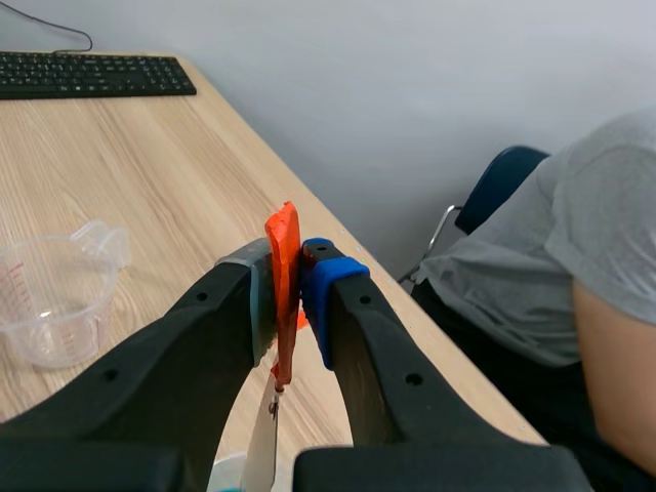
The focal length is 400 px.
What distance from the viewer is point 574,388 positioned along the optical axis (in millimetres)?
693

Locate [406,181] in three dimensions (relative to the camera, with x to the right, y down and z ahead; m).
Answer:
(0.177, -0.151, 0.985)

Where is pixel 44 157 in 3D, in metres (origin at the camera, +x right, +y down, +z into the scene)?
(-0.377, -0.112, 0.516)

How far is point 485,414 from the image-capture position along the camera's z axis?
446 mm

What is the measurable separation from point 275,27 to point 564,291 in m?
0.702

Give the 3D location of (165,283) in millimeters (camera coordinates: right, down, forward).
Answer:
(-187, 44, 444)

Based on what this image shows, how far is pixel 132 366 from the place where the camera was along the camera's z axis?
64mm

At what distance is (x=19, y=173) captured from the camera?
485mm

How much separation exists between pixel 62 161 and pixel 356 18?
22.04 inches

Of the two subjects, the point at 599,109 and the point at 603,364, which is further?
the point at 599,109

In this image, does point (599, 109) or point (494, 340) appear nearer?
point (494, 340)

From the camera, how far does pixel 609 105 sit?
825 mm

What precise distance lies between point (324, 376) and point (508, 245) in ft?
1.441

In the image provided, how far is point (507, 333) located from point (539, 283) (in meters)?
0.113

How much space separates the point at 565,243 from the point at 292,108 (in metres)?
0.604

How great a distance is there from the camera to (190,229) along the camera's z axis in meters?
0.509

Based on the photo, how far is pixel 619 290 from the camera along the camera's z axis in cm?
47.4

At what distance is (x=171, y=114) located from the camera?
0.666 metres

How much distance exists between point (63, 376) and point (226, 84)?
2.224 ft

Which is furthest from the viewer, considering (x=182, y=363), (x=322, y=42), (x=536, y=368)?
(x=322, y=42)

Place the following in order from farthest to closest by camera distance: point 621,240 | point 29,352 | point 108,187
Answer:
point 108,187 → point 621,240 → point 29,352

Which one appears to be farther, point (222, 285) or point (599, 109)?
point (599, 109)

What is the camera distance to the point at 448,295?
0.752 metres
